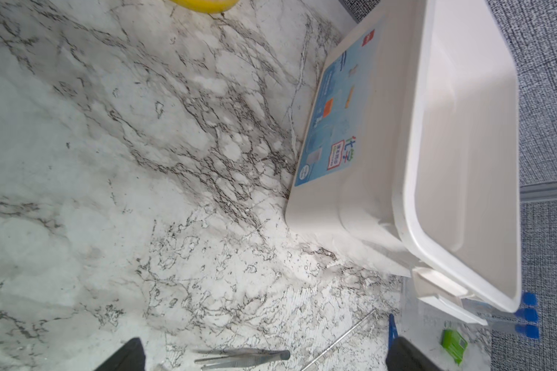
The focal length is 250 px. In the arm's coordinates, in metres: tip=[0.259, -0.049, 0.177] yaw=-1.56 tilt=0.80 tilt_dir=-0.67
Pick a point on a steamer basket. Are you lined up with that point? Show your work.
Steamer basket: pixel (207, 3)
Going straight down, the gripper lands at: (164, 289)
Gap right in the image ~ 0.030 m
Gap up in the image ~ 0.289 m
Image right, in the arm's axes = (cos(yaw), sin(yaw)) = (cos(-1.56), sin(-1.56)) = (0.011, -1.000)
Image up, in the arm's axes = (-sin(yaw), cos(yaw)) = (1.000, 0.011)
Move = gap right * image right + gap up * image up = 0.030 * (0.011, -1.000) + 0.289 * (1.000, 0.011) = (0.289, -0.027) m
New position = tip + move = (0.259, -0.049) + (0.289, -0.027) = (0.548, -0.076) m
Length of the move = sqrt(0.289**2 + (-0.027)**2) = 0.290 m
Lined up (within 0.02 m)? 0.290 >= 0.02, so no
